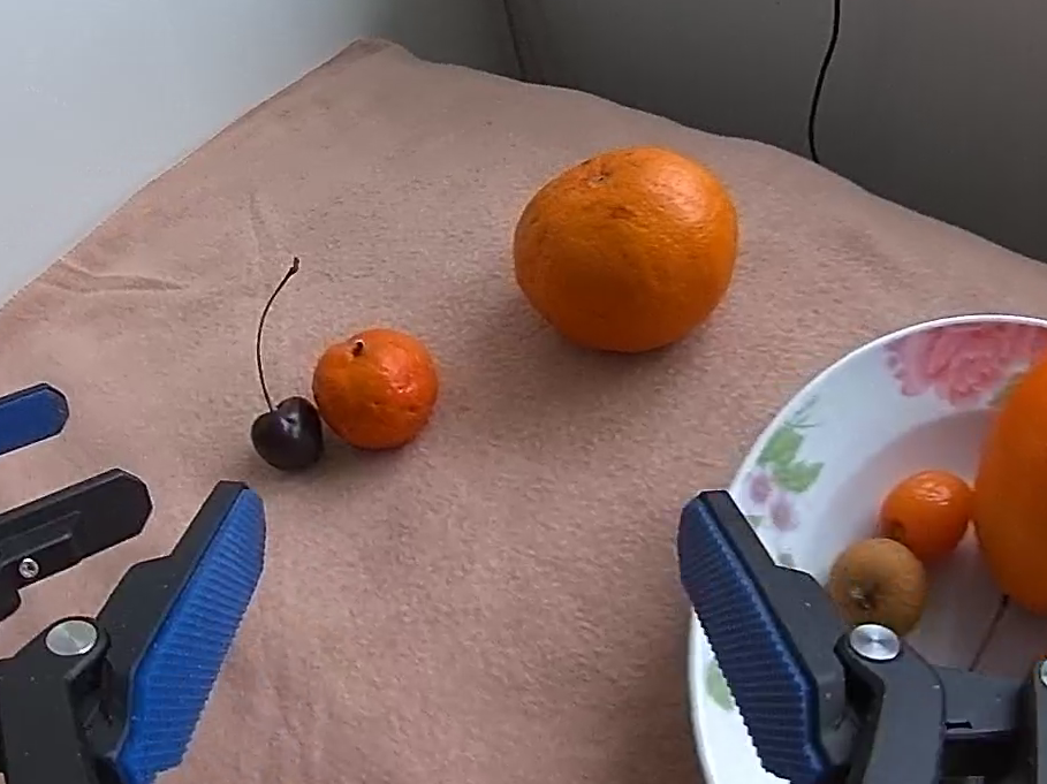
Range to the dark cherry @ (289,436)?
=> approximately 8.9 in
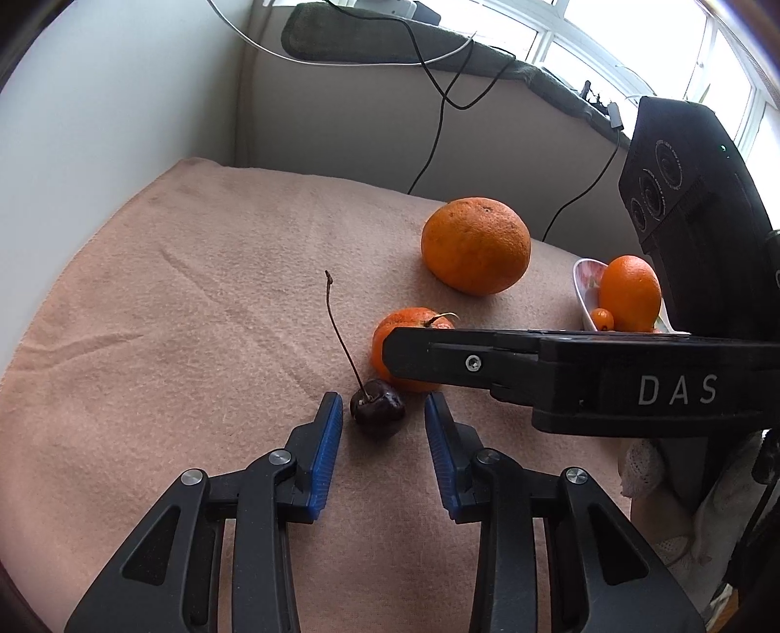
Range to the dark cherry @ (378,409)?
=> approximately 4.5 in
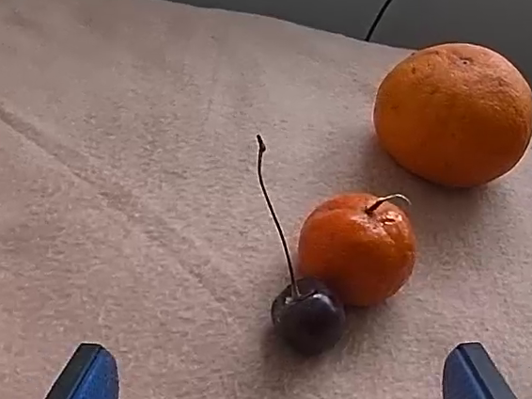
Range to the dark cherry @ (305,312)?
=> approximately 6.8 in
